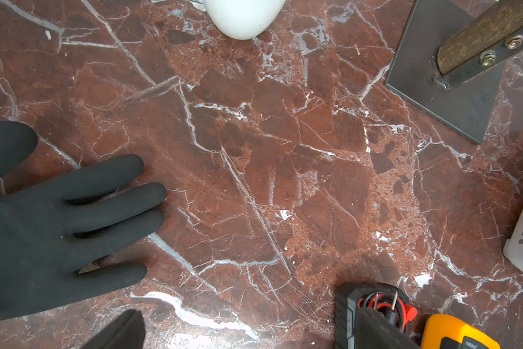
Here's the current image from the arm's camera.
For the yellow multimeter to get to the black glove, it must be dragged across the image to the left.
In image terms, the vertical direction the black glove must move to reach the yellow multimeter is down.
